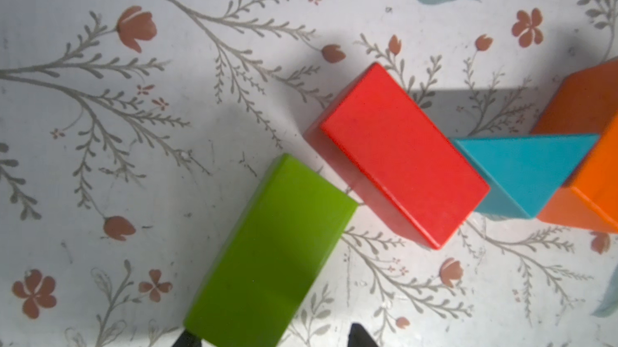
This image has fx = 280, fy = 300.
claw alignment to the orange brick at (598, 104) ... 126 mm to the right, 64 mm up
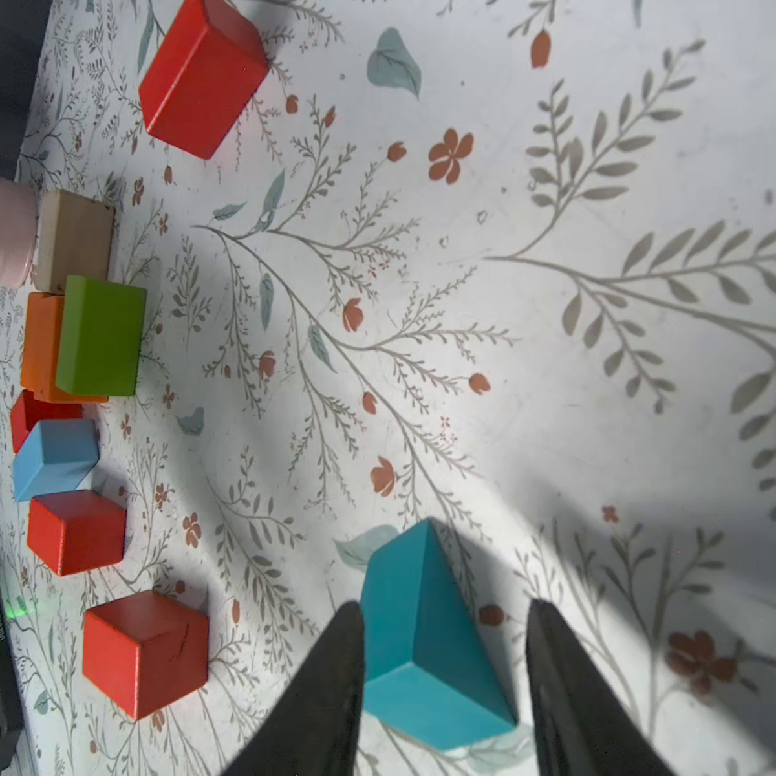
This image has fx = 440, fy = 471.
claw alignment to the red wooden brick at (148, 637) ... 129 mm to the left, 85 mm down
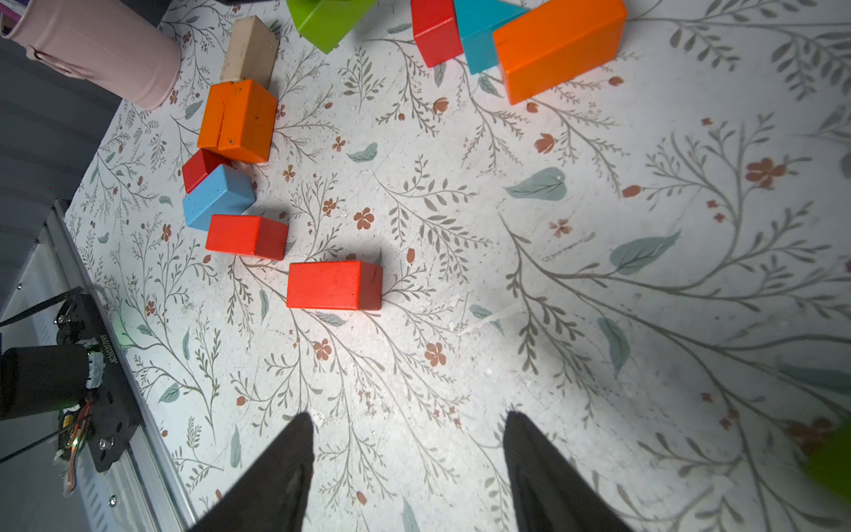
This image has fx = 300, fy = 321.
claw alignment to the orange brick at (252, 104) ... 141 mm to the left, 85 mm up
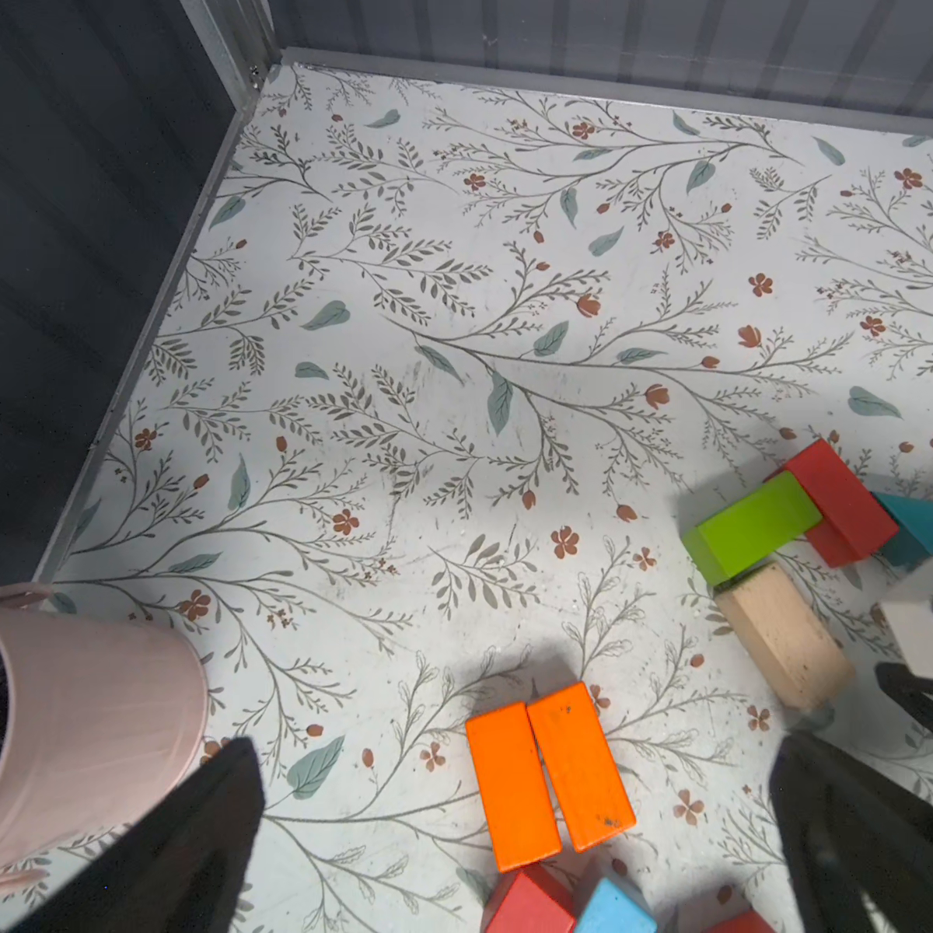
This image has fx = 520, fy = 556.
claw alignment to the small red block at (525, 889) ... 6 mm to the right, 161 mm down
